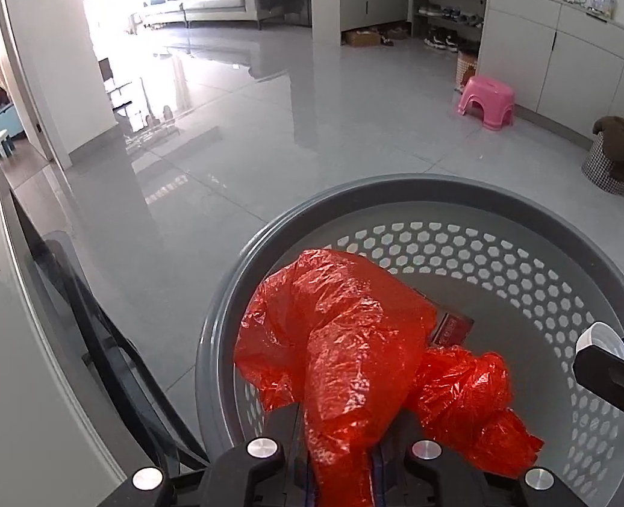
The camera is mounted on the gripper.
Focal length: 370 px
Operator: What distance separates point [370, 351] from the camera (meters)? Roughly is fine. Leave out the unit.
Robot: 0.09
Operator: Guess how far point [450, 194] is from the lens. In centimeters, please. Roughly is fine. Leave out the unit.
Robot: 25
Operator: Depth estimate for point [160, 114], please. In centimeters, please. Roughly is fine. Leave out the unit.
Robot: 223
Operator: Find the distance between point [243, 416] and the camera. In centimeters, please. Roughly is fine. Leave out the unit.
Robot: 15
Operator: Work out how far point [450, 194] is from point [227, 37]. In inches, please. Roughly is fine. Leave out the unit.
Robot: 169
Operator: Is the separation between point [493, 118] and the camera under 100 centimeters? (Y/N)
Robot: N
